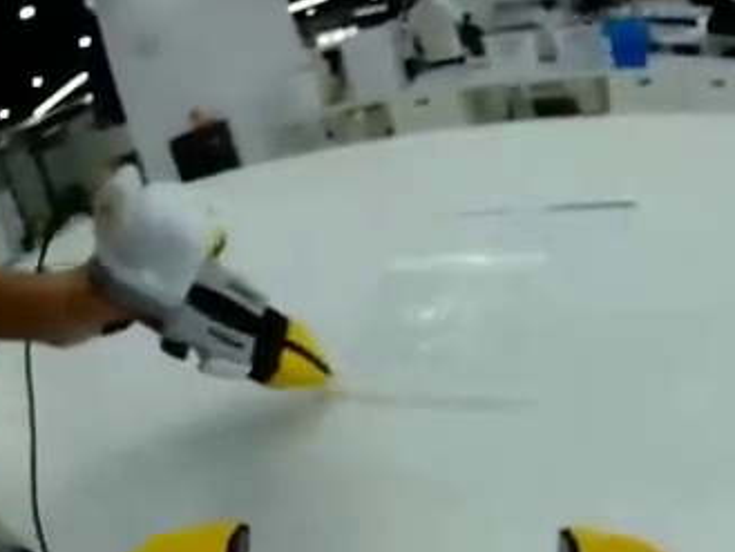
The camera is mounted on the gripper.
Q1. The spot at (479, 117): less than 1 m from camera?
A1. No

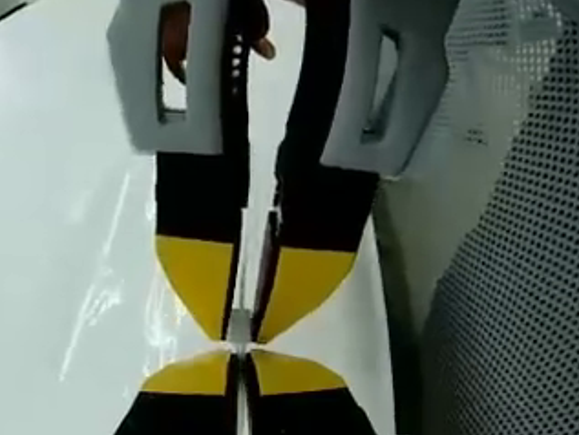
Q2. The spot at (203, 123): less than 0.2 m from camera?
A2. Yes

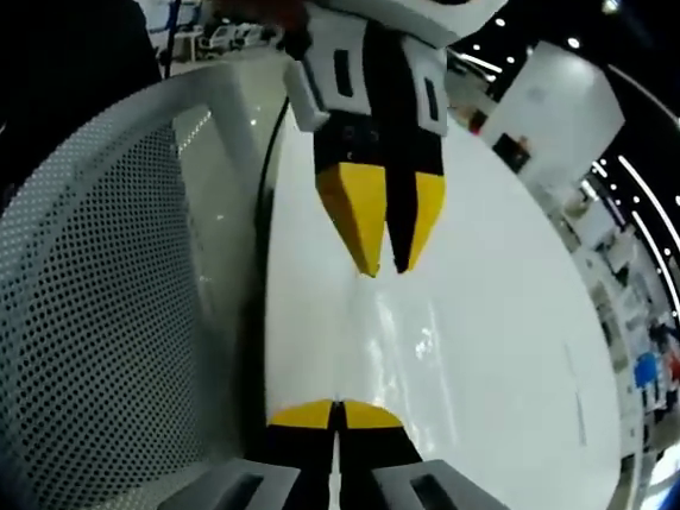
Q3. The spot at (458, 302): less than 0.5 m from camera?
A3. Yes

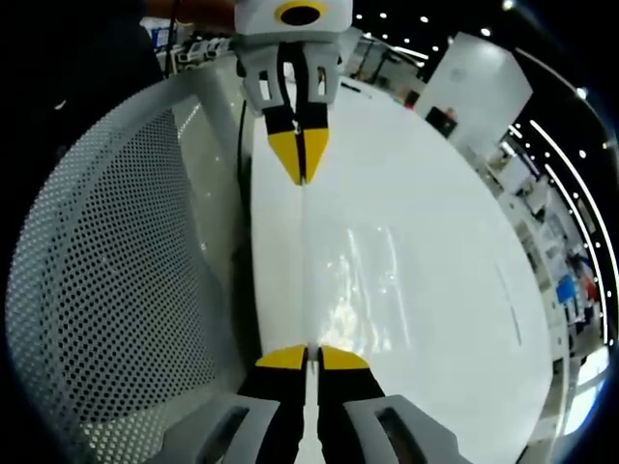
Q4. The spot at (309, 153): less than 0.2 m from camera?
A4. Yes

